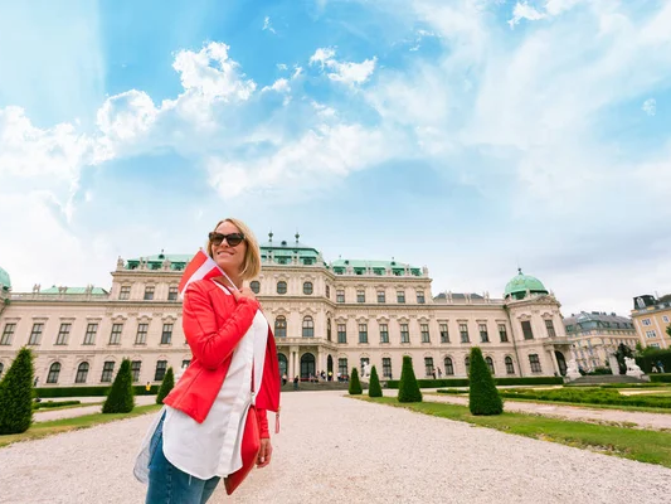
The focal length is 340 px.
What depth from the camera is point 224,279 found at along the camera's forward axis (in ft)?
7.56

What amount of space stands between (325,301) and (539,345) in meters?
25.5

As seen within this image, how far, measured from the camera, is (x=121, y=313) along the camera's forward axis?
37.9 m

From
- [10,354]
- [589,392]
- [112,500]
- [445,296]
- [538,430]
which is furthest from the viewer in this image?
[445,296]

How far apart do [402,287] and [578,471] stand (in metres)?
40.3

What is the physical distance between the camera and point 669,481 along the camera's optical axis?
4397mm

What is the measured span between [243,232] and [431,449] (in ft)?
21.2

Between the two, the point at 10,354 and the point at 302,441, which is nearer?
the point at 302,441

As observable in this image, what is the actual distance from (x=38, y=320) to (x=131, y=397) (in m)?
31.1

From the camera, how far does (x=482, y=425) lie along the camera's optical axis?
936 centimetres

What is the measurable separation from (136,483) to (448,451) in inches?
212

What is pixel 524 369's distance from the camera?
40.4 meters

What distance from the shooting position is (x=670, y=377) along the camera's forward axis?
28027mm

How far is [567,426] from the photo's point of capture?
813 cm

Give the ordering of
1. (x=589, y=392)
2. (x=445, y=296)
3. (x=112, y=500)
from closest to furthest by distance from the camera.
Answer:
(x=112, y=500) < (x=589, y=392) < (x=445, y=296)

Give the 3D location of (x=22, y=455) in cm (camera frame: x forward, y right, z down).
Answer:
(717, -649, 423)

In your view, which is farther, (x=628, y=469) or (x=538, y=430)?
(x=538, y=430)

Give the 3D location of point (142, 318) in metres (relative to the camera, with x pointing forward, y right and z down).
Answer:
(38.19, -21.30, 7.40)

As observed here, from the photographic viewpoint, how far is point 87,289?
3920 cm

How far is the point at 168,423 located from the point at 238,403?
345 millimetres

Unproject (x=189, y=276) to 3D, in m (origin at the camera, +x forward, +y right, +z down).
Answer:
(2.29, -0.97, 0.17)

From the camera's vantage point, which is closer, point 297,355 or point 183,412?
point 183,412

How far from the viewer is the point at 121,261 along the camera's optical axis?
132 feet
